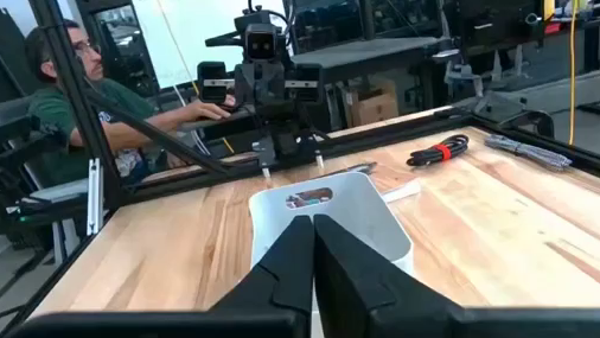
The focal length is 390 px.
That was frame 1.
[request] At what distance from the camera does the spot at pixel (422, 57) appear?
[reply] The distance from the camera to the spot at pixel (422, 57) is 114.9 cm.
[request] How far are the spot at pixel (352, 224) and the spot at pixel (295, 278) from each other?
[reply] The spot at pixel (295, 278) lies at a distance from the spot at pixel (352, 224) of about 41.1 cm.
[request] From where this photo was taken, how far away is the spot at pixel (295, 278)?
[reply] From the look of it, the spot at pixel (295, 278) is 7.0 cm from the camera.
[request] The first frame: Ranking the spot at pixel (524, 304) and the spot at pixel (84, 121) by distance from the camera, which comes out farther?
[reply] Of the spot at pixel (524, 304) and the spot at pixel (84, 121), the one with the larger depth is the spot at pixel (84, 121).
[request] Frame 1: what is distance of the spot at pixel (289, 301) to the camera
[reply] The camera sees the spot at pixel (289, 301) at a depth of 6.1 cm.
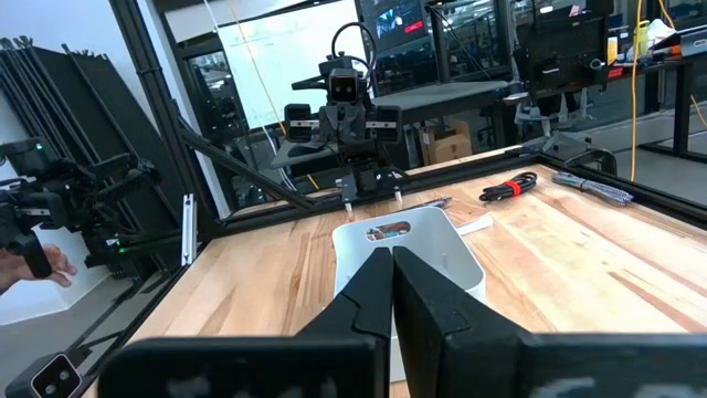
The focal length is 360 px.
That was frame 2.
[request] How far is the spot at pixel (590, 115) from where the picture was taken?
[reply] The estimated depth of the spot at pixel (590, 115) from the camera is 334.1 cm.
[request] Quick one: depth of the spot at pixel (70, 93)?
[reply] The depth of the spot at pixel (70, 93) is 231.8 cm.
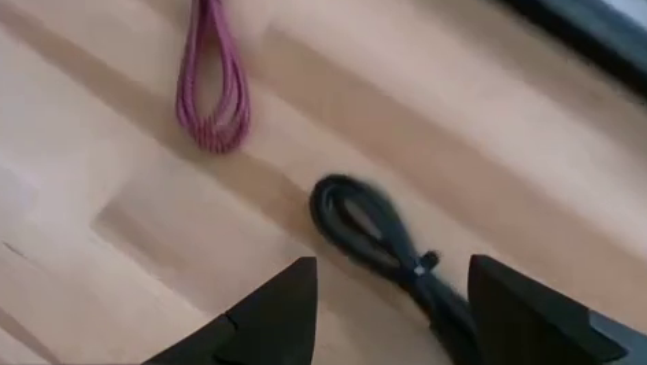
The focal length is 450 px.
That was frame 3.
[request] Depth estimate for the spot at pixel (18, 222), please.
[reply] The spot at pixel (18, 222) appears at a camera distance of 17.6 cm.
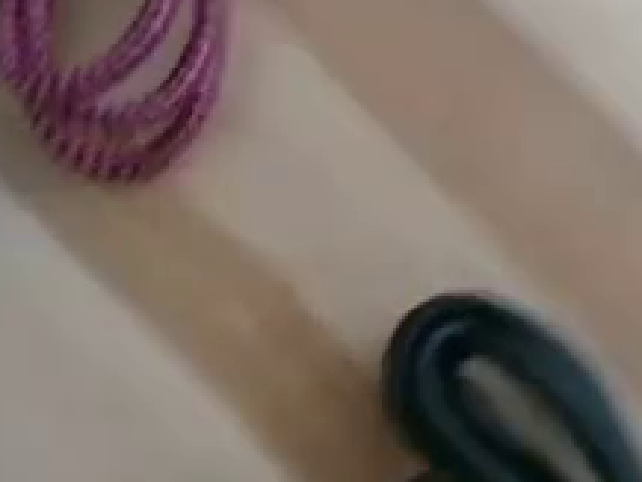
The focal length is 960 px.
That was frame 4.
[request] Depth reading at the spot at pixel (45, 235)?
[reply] The spot at pixel (45, 235) lies at roughly 13.9 cm from the camera.
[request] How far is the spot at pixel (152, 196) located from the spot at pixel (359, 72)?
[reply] A straight line from the spot at pixel (152, 196) to the spot at pixel (359, 72) would be 3.4 cm long.
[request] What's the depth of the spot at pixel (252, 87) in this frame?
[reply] The spot at pixel (252, 87) appears at a camera distance of 14.5 cm.
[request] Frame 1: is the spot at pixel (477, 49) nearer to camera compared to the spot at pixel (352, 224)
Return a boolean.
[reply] false
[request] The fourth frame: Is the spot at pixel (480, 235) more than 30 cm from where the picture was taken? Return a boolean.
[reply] false
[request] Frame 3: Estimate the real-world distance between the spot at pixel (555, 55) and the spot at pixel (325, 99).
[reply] distance from the spot at pixel (555, 55) to the spot at pixel (325, 99) is roughly 10.6 cm
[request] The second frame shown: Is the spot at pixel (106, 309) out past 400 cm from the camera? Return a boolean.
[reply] false
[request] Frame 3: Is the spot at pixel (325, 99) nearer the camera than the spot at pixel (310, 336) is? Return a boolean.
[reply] false
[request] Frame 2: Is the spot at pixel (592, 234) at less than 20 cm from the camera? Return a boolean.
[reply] false
